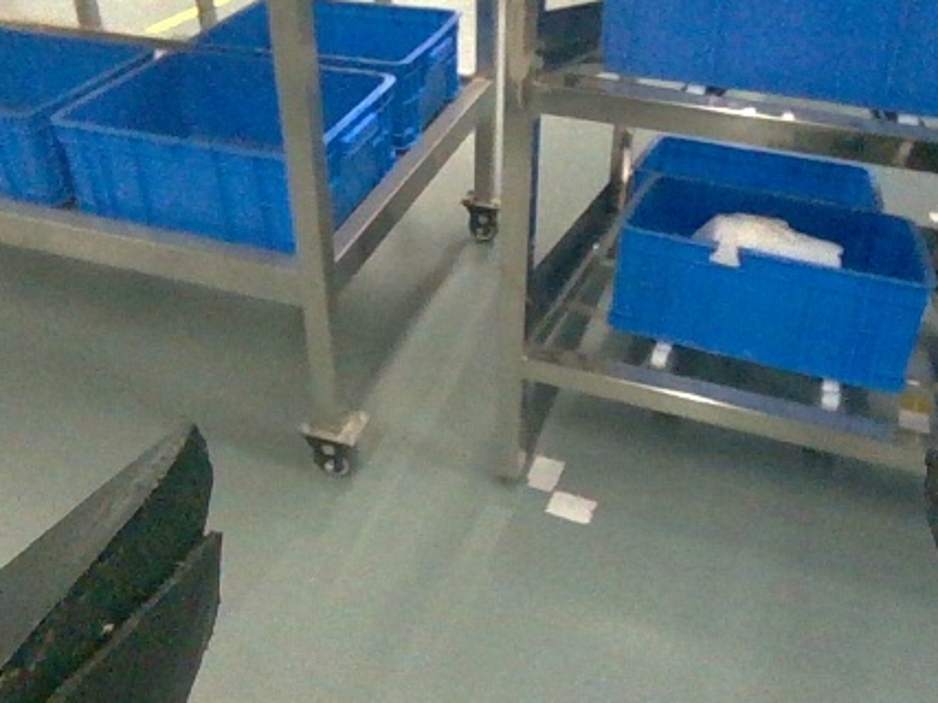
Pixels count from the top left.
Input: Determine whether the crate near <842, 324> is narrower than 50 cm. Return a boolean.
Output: true
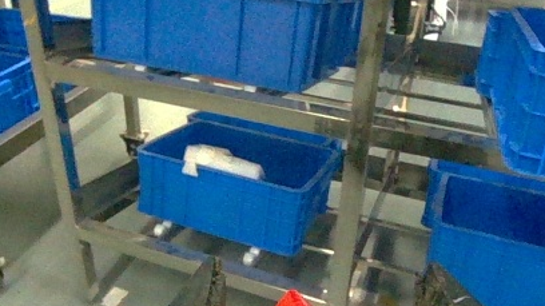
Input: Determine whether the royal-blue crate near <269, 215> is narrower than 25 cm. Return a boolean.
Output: false
